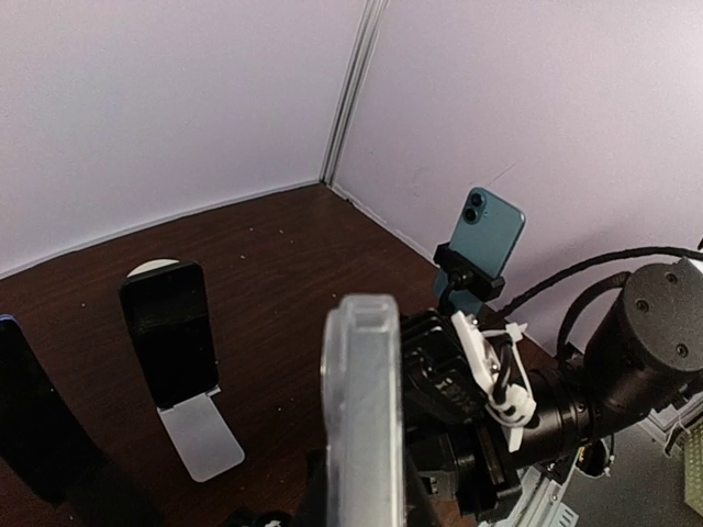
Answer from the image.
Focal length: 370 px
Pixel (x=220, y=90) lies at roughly 0.585 m from the camera.
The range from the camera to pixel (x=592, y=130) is 0.515 m.
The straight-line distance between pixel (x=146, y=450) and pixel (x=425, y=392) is 0.359 m.
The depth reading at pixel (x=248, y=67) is 0.597 m.
